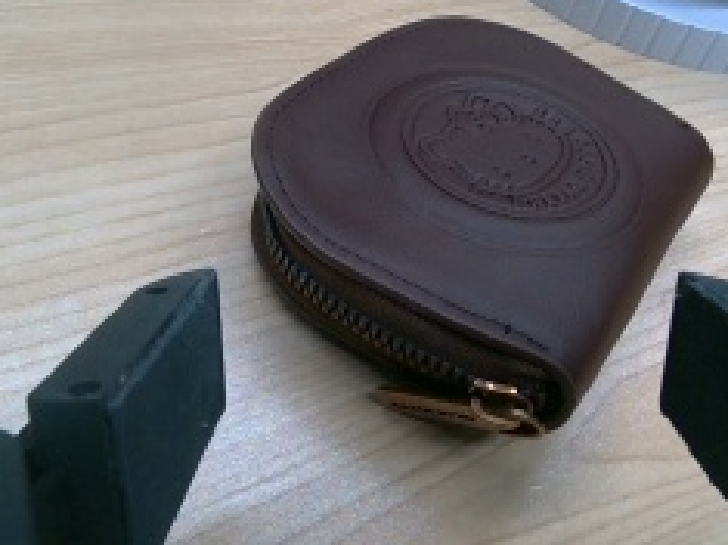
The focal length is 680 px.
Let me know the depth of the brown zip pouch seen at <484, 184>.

about 14.0 centimetres

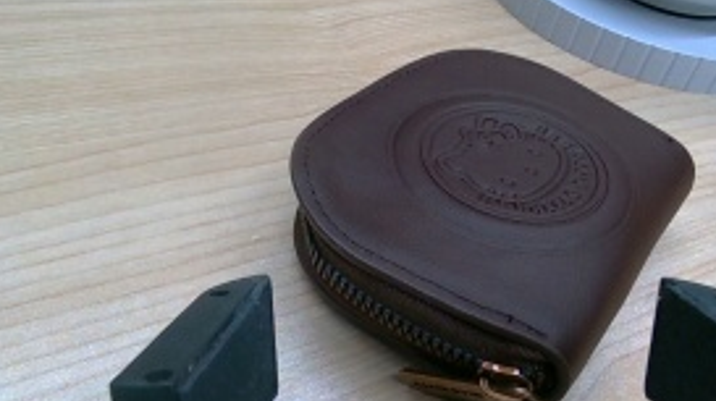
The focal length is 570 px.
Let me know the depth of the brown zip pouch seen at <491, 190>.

about 13.8 centimetres

